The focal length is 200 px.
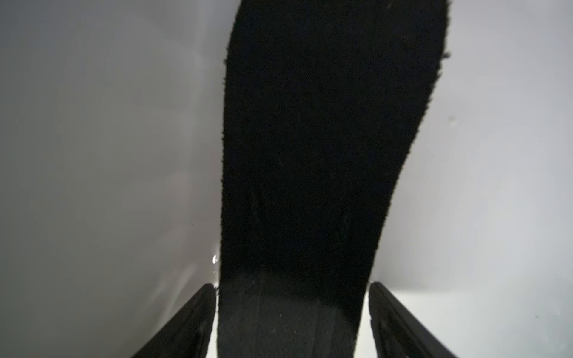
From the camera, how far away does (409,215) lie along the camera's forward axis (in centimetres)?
9.1

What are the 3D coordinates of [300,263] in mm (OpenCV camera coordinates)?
(5, 37, 92)

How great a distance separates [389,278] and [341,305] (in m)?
0.03

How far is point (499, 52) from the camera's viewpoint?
2.89 inches

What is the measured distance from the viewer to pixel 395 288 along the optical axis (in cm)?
10.0

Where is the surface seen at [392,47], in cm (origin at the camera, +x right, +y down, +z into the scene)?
(3.7, -4.3, 7.1)

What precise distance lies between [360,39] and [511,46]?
5.6cm

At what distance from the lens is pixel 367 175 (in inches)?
3.32

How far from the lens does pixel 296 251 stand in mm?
91

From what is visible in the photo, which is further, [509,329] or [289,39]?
[509,329]

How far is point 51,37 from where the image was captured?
82 millimetres

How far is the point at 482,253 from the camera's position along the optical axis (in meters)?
0.10

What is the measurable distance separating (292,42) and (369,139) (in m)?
0.04

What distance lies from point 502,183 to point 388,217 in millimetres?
49

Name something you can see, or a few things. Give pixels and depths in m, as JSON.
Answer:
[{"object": "black insole", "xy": [309, 155], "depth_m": 0.082}]

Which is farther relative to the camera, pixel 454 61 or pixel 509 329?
pixel 509 329

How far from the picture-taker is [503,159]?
3.29 inches
